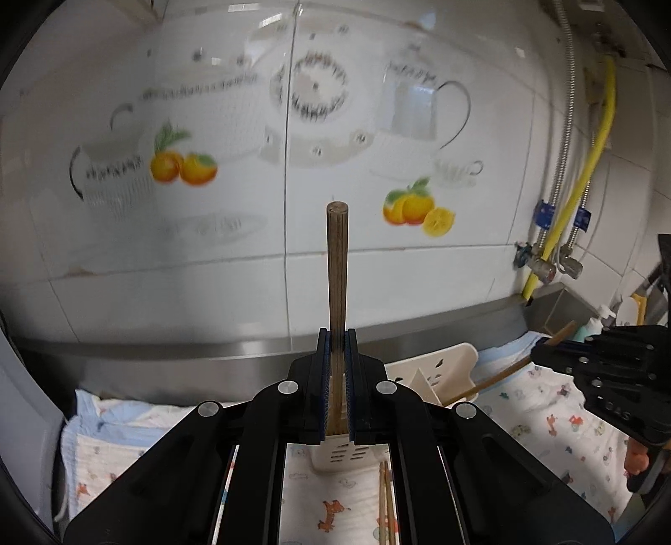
Seen from the camera, of the surface at (277, 396) and the surface at (417, 219) the further one is the surface at (417, 219).
Straight-line distance, the holder at pixel (436, 373) to the surface at (417, 219): 18.4 cm.
Along the camera's viewing axis, the surface at (417, 212) is 27.4 cm out.
The depth of the holder at pixel (436, 373) is 27.8 cm.
Seen from the camera, the surface at (444, 193) lies at a depth of 27.0 cm.
Of the surface at (368, 419) and the surface at (521, 124), the one sitting further away is the surface at (521, 124).
The surface at (444, 193) and the surface at (521, 124) sit about 17.6 cm from each other.
The surface at (408, 243) is at a depth of 29.1 cm.
